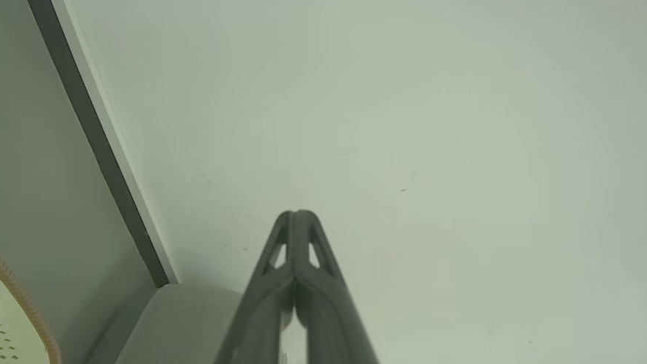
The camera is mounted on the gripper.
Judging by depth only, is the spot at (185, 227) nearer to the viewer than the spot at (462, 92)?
No.

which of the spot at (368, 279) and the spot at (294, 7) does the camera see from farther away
The spot at (368, 279).

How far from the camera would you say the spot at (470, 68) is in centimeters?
Approx. 51.9 centimeters.

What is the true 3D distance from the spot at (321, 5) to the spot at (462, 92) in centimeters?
Approx. 23.7 centimeters.

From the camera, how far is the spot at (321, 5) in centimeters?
Approx. 52.9 centimeters.

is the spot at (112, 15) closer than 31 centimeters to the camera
No.

